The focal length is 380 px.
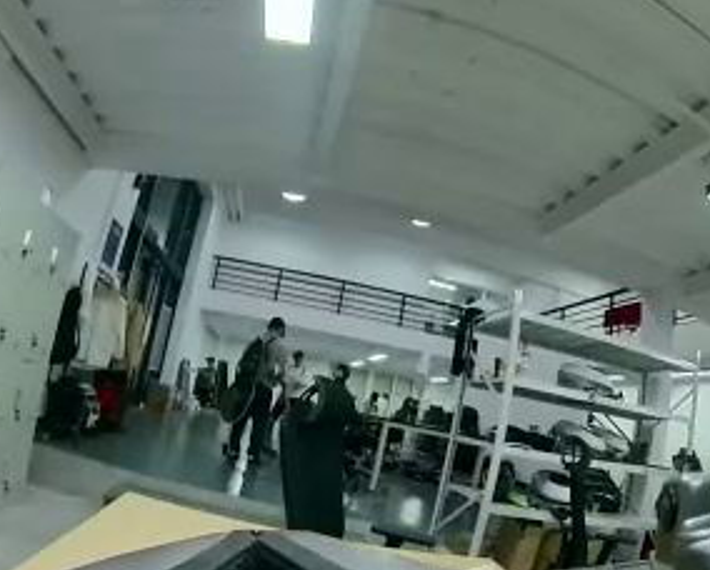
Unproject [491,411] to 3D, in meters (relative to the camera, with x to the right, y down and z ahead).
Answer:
(1.714, 1.485, 4.552)

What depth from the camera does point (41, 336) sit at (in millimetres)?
1686

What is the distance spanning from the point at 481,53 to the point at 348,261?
331.7cm

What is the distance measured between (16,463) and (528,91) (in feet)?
11.722

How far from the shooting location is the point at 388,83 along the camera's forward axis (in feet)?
6.947

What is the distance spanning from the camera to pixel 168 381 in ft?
13.667

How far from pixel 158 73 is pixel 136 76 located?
6.51 inches

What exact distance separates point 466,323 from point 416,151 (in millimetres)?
1268

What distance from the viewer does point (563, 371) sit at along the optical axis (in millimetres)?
2727

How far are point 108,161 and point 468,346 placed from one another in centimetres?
310.0

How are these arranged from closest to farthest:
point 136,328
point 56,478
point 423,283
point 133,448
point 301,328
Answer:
point 56,478 < point 133,448 < point 136,328 < point 301,328 < point 423,283

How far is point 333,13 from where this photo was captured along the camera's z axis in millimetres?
1700

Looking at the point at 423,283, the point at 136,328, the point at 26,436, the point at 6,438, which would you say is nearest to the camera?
the point at 6,438

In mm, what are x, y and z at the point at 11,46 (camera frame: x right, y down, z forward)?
(-1755, -1451, 1418)

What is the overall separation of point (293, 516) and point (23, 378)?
1770 mm

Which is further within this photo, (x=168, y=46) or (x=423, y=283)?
(x=423, y=283)

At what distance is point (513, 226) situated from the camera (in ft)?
10.231

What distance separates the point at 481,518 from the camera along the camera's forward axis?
78.03 inches

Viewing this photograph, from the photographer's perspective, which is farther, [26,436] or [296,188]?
[296,188]

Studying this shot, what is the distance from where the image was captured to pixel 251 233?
4.778 m

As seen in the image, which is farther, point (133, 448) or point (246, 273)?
point (246, 273)

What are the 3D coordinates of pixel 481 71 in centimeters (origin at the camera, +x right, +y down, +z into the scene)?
(68.9, -111.0, 194.4)

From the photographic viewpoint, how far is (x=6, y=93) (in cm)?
152.3
